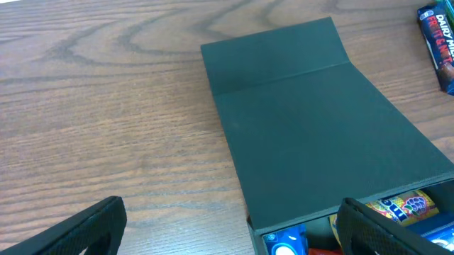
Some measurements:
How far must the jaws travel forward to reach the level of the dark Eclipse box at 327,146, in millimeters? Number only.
142
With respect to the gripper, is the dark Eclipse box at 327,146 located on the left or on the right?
right
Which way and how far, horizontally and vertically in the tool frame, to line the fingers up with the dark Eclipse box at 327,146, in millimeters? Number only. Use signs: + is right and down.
(106, 54)
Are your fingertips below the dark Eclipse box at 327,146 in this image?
yes
